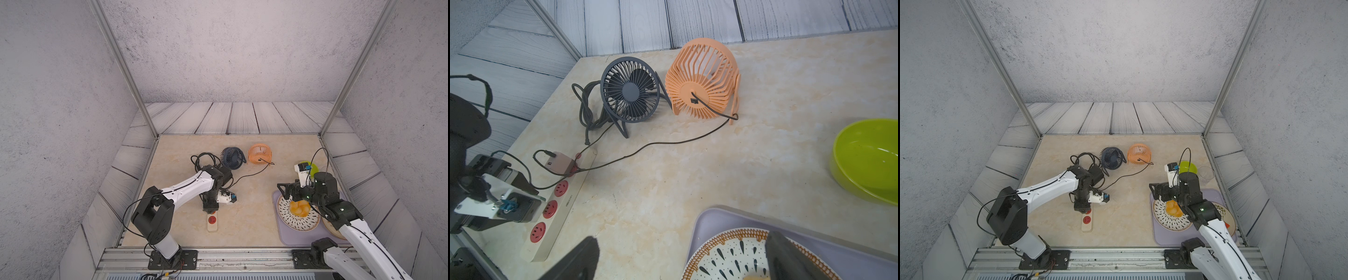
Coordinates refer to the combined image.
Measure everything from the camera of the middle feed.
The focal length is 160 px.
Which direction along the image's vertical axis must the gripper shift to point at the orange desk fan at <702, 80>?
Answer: Up.
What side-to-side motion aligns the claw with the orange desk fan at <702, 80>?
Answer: Right 50 mm.
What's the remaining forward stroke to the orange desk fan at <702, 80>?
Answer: Around 257 mm.
